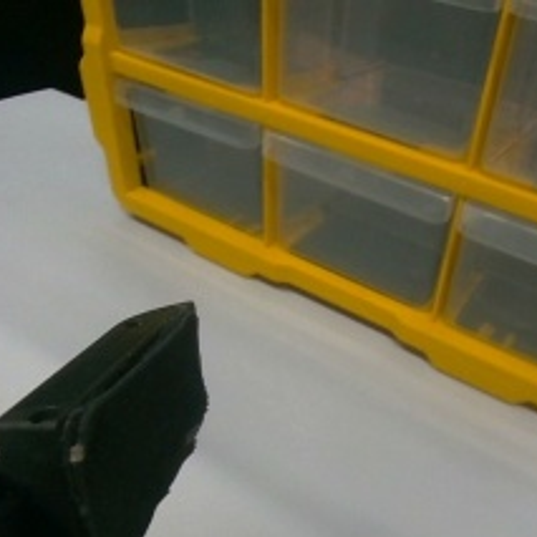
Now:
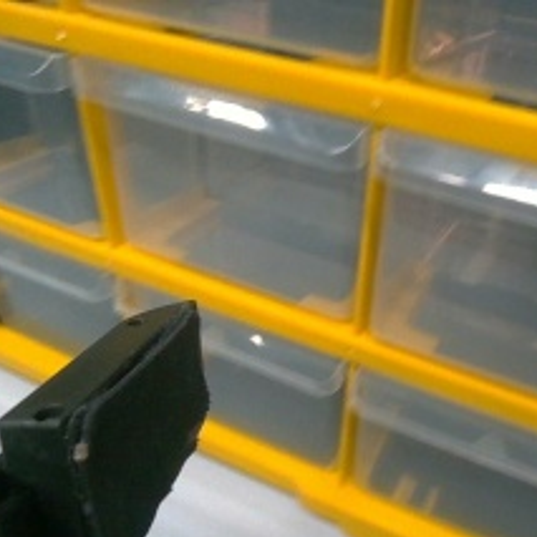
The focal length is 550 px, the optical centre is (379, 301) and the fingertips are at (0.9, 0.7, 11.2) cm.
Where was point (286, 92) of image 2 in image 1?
out of view
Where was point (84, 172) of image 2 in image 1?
[253, 35]
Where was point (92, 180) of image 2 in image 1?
[260, 40]
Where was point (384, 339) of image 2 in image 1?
[492, 173]
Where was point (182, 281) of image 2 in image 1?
[322, 128]
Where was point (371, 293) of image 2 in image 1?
[487, 131]
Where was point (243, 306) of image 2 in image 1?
[372, 148]
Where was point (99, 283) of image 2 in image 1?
[249, 134]
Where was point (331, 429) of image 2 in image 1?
[432, 267]
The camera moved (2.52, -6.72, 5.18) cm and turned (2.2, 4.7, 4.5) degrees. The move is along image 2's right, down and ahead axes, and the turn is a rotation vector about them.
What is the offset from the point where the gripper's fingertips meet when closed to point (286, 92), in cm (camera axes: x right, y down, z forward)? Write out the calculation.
Same point in image 1: out of view, so can't triangulate
Depth by eye ≈ 16.9 cm
Right of the camera = (x − centre x) × depth ÷ focal length = (286 − 379) × 16.9 ÷ 550 = -2.9 cm
Down from the camera = (y − centre y) × depth ÷ focal length = (92 − 301) × 16.9 ÷ 550 = -6.4 cm
Offset = (right, down, depth) − fingertips = (-2.9, -6.4, 16.9) − (0.9, 0.7, 11.2) = (-3.8, -7.1, 5.7) cm
Between the fingers? no
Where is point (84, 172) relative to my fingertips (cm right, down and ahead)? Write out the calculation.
Same point in image 1: (253, 35)
Lens distortion: small
With the camera's turn undone = (253, 35) rotated by (-2.2, -4.7, -4.5) degrees = (187, 67)
Disparity in y = 67 − 172 = -105 px
Pixels from centre = 67 − 301 = -234 px
Depth = (focal length × move down − pixels from centre × move ahead) ÷ disparity = (550 × (-6.72) − (-234) × 5.18) ÷ (-105) = (-3696 − (-1212.12)) ÷ (-105) = -2483.88 ÷ (-105) = 23.7 cm
Right of the camera = (x − centre x) × depth ÷ focal length = (84 − 379) × 23.7 ÷ 550 = -12.7 cm
Down from the camera = (y − centre y) × depth ÷ focal length = (172 − 301) × 23.7 ÷ 550 = -5.6 cm
Offset = (right, down, depth) − fingertips = (-12.7, -5.6, 23.7) − (0.9, 0.7, 11.2) = (-13.6, -6.3, 12.5) cm
Between the fingers? no
